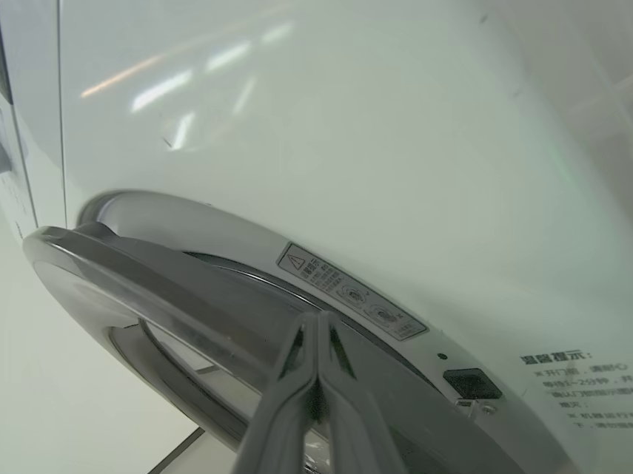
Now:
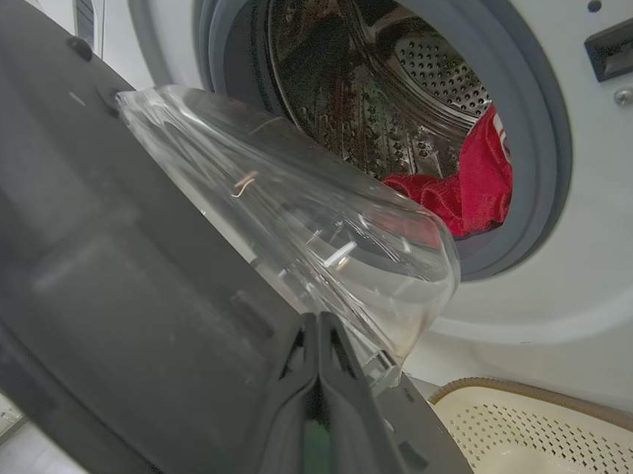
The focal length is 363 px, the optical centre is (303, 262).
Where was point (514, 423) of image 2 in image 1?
out of view
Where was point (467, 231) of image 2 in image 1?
hidden
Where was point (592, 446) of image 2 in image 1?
out of view
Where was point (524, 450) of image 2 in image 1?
out of view
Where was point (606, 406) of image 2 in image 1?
out of view
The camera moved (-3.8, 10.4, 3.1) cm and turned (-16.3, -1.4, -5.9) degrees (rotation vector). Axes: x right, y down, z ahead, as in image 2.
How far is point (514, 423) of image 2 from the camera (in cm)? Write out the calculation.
Same point in image 1: out of view, so can't triangulate
Estimated depth ≈ 46.2 cm
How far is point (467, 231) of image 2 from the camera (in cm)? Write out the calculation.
Same point in image 1: hidden, so can't triangulate
Estimated depth ≈ 37.5 cm
